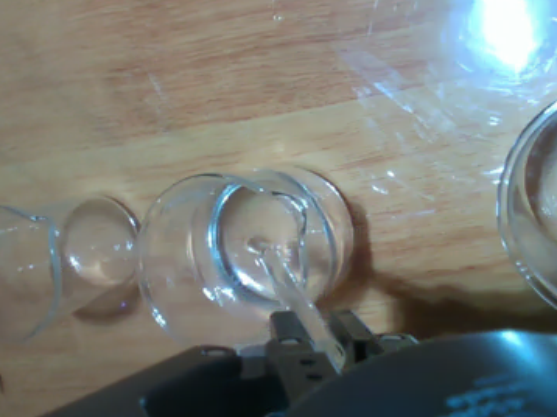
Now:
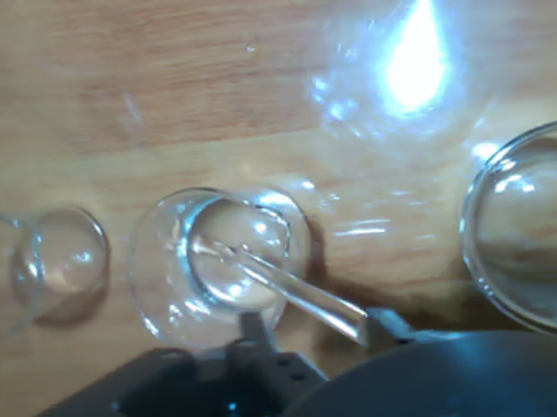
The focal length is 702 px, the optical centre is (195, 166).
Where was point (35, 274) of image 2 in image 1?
[75, 267]
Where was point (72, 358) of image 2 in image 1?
[114, 351]
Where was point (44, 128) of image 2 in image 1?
[73, 116]
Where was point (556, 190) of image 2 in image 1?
out of view
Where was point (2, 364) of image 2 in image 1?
[48, 357]
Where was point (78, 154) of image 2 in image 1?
[108, 141]
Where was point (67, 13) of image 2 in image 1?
out of view
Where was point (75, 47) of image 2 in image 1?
[98, 29]
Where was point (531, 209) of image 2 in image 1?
out of view
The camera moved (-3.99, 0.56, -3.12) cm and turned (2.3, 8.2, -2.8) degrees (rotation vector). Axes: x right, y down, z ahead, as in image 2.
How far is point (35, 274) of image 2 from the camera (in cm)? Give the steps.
In image 1: (75, 267)
Lens distortion: small
Without the rotation = (75, 267) rotated by (-2.3, -8.2, 2.8) degrees = (-39, 291)
Parallax in x = -39 - 35 = -74 px
Pixels from centre = -39 - 195 = -234 px
Depth = (focal length * move right - pixels from centre * move ahead) / parallax = (702 * (-3.99) - (-234) * (-3.12)) / (-74) = (-2800.98 - 730.08) / (-74) = -3531.06 / (-74) = 47.7 cm
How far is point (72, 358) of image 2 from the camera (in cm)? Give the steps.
In image 1: (114, 351)
Lens distortion: small
Without the rotation = (114, 351) rotated by (-2.3, -8.2, 2.8) degrees = (-2, 380)
Parallax in x = -2 - 72 = -74 px
Pixels from centre = -2 - 195 = -197 px
Depth = (focal length * move right - pixels from centre * move ahead) / parallax = (702 * (-3.99) - (-197) * (-3.12)) / (-74) = (-2800.98 - 614.64) / (-74) = -3415.62 / (-74) = 46.2 cm
